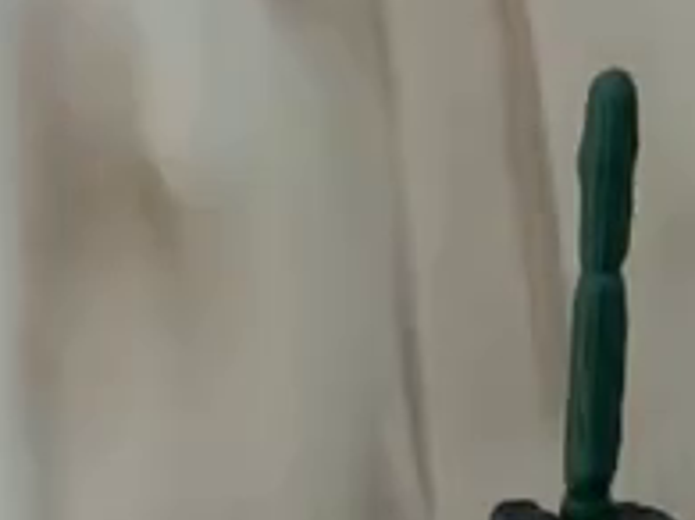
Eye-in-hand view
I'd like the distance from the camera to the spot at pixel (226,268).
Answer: 13.7 in
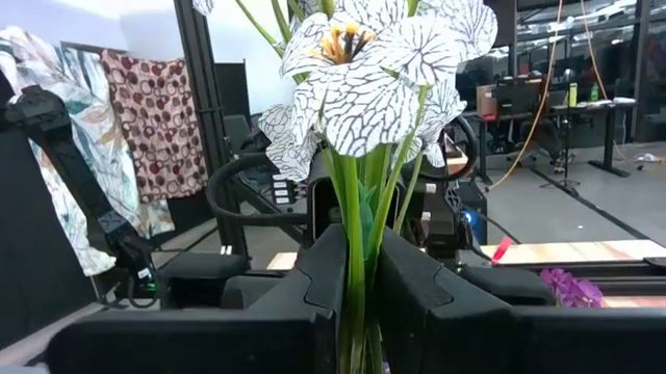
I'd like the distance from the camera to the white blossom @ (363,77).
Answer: 3.3 in
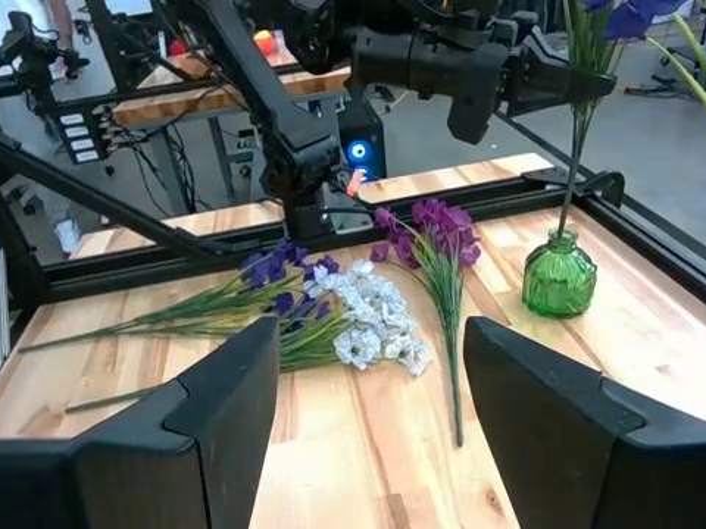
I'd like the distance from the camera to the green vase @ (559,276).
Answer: 18.2 in
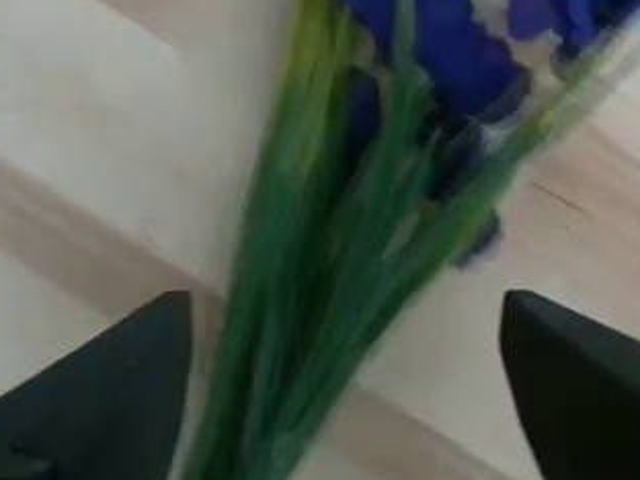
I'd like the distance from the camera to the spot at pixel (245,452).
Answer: 6.0 in
